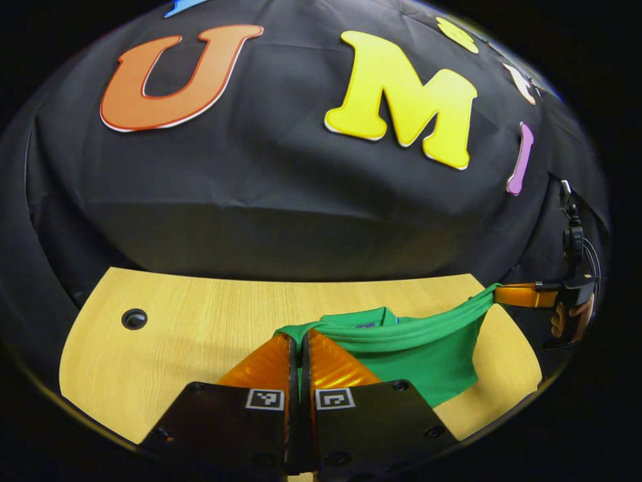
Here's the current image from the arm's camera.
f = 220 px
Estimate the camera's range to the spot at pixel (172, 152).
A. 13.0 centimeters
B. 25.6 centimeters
B. 25.6 centimeters
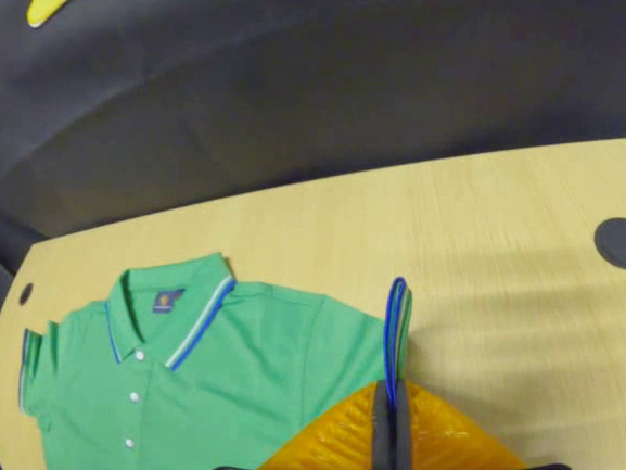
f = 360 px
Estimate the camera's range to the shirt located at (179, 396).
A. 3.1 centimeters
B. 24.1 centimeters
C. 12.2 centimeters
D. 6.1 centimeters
B. 24.1 centimeters
